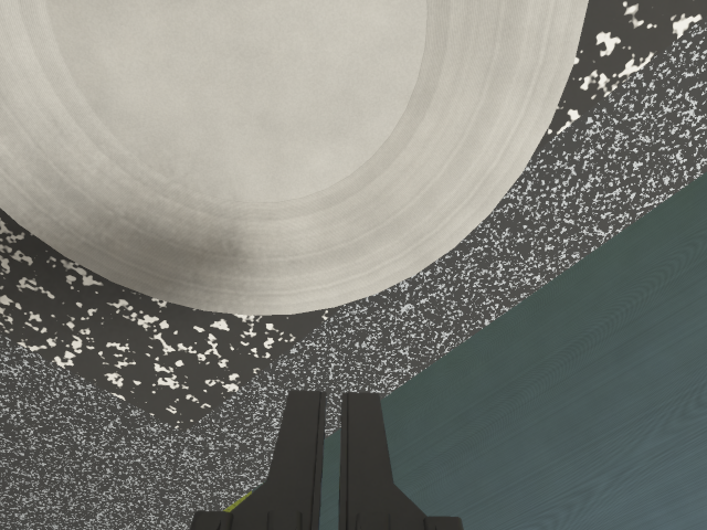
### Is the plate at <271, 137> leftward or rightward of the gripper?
Left, judging by the image.

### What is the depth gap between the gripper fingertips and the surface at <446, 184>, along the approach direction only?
8.6 cm forward.

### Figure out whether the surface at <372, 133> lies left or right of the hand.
Right, I think.

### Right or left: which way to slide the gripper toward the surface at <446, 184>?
Going by the photo, right.

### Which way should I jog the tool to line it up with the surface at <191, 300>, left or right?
It's left for the surface at <191, 300>.

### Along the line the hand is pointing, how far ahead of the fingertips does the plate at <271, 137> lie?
Approximately 9.5 cm.

